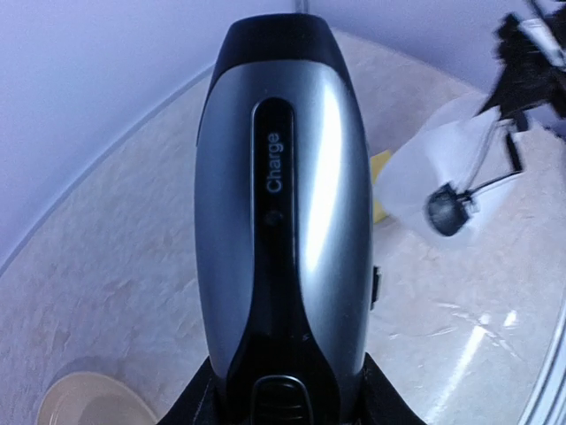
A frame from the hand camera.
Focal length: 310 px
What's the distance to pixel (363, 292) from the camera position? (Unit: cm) 6.4cm
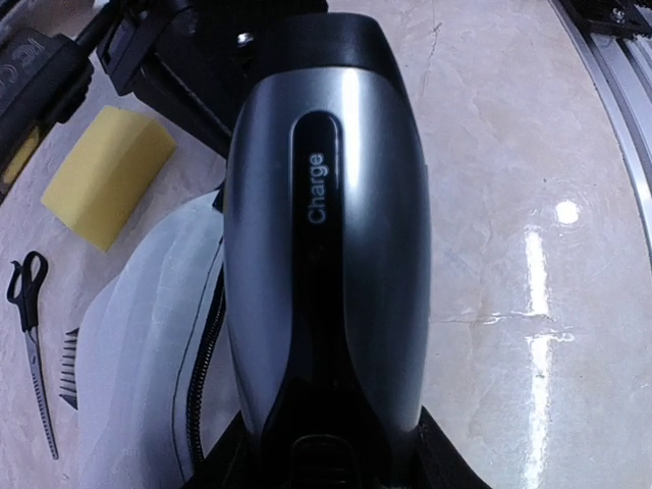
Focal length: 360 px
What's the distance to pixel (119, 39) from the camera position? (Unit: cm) 10.1cm
